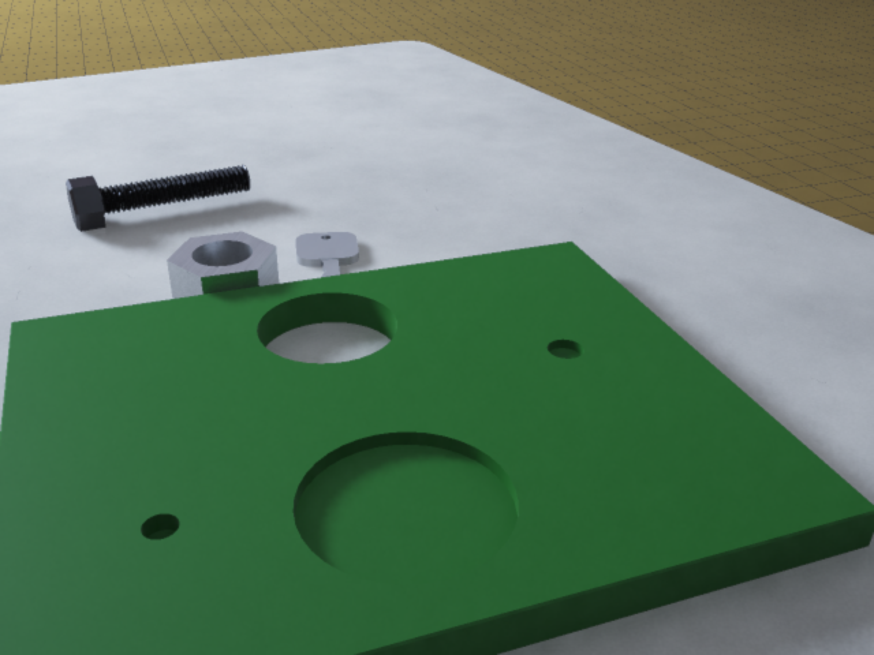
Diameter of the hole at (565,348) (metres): 0.011
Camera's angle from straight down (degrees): 60
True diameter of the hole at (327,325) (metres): 0.043
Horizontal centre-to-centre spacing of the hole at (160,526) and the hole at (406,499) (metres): 0.055
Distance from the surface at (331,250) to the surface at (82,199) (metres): 0.102
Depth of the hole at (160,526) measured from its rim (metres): 0.005
